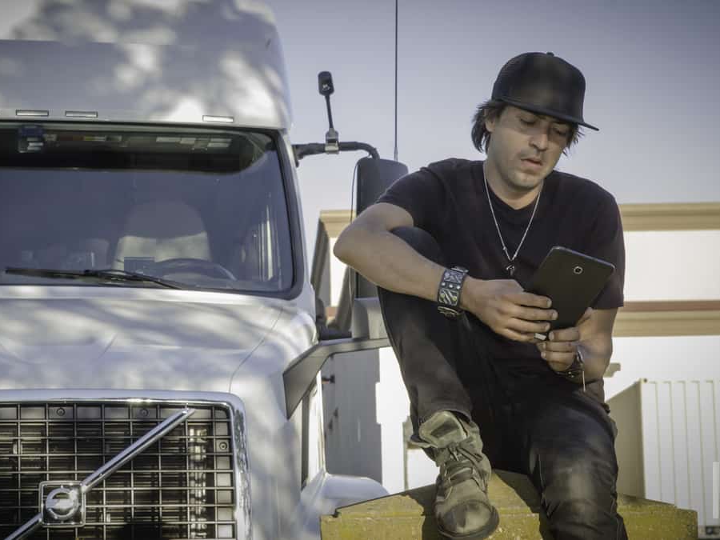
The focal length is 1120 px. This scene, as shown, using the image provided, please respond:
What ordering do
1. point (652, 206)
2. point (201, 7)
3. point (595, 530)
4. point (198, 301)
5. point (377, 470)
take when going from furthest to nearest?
point (652, 206) → point (377, 470) → point (201, 7) → point (198, 301) → point (595, 530)

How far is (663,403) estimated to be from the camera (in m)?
17.3

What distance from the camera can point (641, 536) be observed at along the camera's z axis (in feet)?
12.0

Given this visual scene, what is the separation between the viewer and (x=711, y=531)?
17.0 metres

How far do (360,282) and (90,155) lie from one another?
1.31m

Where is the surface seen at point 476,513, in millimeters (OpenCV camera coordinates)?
(360, 753, 3479)

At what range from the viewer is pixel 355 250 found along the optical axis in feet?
13.7

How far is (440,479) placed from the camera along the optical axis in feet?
11.9

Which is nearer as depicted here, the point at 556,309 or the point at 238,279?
the point at 556,309

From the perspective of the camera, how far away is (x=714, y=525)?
17.0m

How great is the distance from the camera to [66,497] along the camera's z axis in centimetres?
346

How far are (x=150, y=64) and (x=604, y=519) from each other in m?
2.83

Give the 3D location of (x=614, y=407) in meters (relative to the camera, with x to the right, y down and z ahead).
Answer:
(4.02, 2.17, 17.83)

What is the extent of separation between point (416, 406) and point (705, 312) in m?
16.0

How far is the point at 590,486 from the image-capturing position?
3542 mm

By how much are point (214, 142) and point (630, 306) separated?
1526 cm

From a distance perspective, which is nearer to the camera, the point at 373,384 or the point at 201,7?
the point at 201,7

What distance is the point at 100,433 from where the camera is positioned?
357 centimetres

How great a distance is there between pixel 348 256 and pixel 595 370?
3.28 ft

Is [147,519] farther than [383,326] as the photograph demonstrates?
No

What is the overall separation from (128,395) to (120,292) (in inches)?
29.9

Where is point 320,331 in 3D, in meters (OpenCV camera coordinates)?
(-0.18, 0.28, 5.03)

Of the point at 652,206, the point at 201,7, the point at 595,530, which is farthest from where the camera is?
the point at 652,206
